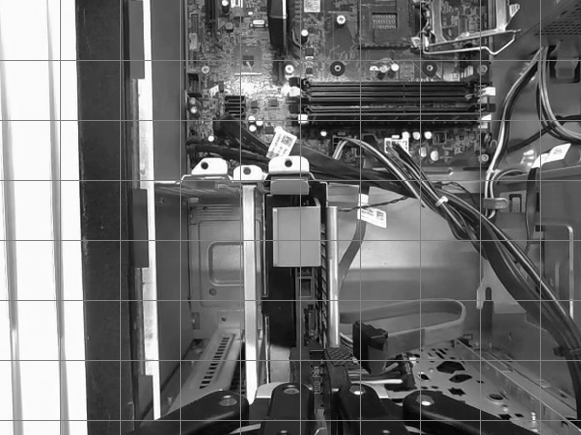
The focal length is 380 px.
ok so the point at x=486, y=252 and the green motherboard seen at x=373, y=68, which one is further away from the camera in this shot the green motherboard seen at x=373, y=68
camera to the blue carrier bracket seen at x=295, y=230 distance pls 16.9 cm
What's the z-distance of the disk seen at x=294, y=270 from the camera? 17.3 cm
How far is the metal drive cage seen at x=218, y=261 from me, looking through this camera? 32.2 cm
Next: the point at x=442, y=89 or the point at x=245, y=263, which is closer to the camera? the point at x=245, y=263
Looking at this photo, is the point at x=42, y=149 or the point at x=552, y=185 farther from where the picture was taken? the point at x=42, y=149
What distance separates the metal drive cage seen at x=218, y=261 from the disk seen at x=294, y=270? 16.2 cm
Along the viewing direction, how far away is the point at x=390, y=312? 21.4 cm
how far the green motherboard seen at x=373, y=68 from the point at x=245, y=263 21.7 cm
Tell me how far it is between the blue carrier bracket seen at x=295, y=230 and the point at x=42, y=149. 27.2 cm
